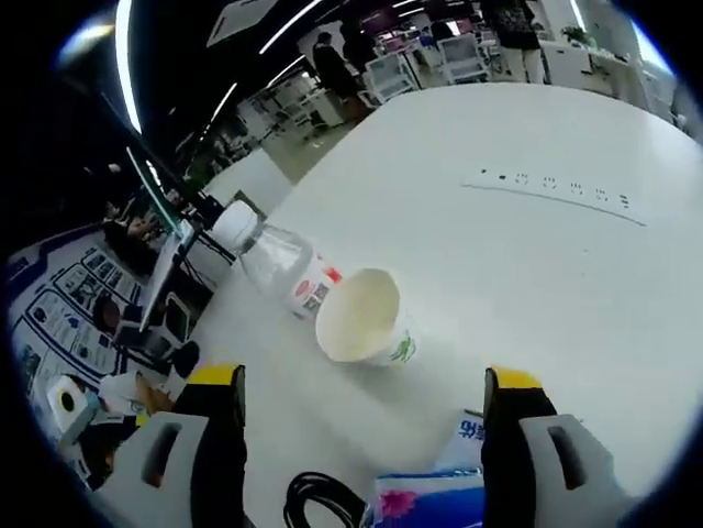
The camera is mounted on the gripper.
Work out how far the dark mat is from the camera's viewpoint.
No dark mat visible.
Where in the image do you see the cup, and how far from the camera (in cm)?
[363, 317], 16.4 centimeters
